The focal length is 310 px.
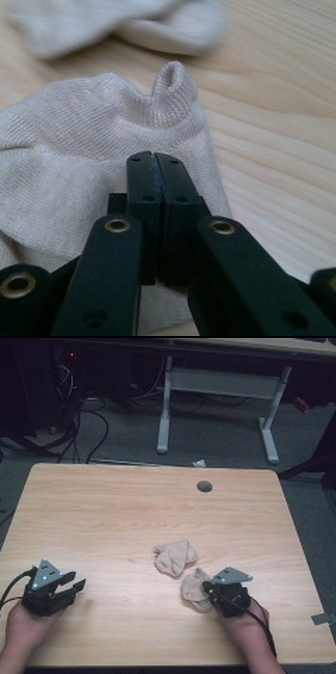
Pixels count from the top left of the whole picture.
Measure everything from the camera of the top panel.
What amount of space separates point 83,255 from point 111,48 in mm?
118

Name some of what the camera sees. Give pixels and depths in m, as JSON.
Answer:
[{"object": "knit fabric", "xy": [76, 182], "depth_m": 0.093}]

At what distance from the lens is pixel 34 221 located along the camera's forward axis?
8.5 centimetres

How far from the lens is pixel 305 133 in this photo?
14.4cm

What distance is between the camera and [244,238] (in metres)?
0.069

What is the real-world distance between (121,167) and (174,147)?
21mm

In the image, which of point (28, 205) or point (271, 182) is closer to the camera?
point (28, 205)

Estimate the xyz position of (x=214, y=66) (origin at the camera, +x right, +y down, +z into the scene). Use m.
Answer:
(0.023, -0.050, 0.154)

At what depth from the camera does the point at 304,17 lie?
18.6 centimetres

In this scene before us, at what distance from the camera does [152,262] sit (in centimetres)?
7.7

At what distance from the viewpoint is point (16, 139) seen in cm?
9.4

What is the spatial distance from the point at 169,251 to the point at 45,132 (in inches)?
2.21

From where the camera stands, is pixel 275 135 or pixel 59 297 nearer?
pixel 59 297

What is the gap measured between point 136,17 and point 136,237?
0.104m

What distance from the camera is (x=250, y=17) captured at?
0.581 feet

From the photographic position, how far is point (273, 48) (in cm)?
16.8

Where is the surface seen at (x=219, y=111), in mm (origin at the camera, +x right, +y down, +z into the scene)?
(22, -25, 141)

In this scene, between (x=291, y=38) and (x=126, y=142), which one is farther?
(x=291, y=38)
